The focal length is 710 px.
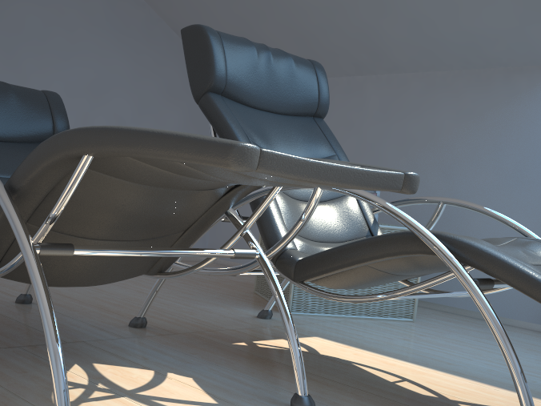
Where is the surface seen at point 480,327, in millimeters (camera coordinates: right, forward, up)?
(1172, 3948, -693)

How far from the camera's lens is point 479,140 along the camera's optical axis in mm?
4347

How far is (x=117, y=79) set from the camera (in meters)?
5.27

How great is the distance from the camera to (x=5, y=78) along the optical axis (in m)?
4.67

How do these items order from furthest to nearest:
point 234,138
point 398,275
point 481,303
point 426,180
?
point 426,180, point 234,138, point 398,275, point 481,303

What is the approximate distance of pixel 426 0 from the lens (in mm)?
4060

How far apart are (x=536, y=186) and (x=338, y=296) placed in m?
2.24

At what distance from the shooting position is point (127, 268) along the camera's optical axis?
89.2 inches

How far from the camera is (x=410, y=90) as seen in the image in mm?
4719

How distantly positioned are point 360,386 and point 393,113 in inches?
109

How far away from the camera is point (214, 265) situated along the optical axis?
18.9 feet

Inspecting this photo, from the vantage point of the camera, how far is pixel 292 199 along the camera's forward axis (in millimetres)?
2747

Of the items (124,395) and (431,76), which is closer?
(124,395)

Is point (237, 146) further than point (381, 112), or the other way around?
point (381, 112)

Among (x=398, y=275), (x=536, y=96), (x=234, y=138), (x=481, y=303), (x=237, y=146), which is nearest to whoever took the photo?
(x=237, y=146)

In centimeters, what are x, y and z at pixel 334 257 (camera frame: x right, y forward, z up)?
(21, 228, -18)

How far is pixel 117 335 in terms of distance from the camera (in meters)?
2.75

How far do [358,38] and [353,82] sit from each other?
46 cm

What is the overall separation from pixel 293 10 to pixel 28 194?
3258 mm

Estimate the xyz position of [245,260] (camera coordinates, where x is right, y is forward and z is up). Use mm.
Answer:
(-203, 5692, -464)

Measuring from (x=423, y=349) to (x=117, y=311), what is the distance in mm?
1404

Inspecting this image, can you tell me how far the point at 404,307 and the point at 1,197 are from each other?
2.62 metres

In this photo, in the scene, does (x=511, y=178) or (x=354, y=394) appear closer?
(x=354, y=394)
